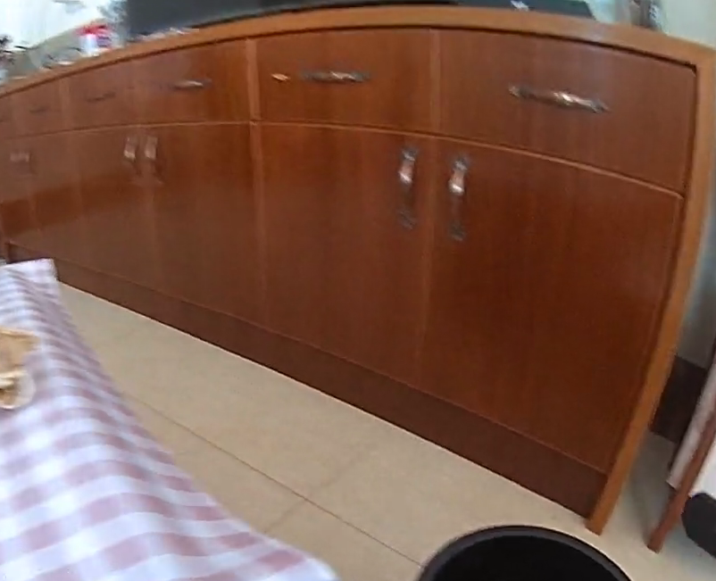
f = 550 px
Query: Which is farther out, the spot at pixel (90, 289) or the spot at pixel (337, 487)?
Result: the spot at pixel (90, 289)
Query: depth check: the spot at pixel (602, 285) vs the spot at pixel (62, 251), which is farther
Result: the spot at pixel (62, 251)
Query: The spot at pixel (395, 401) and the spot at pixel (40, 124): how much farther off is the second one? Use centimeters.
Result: 47.6 cm
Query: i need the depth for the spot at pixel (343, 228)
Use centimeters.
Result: 99.1 cm
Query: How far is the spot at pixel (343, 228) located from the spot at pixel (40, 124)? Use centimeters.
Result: 119.1 cm
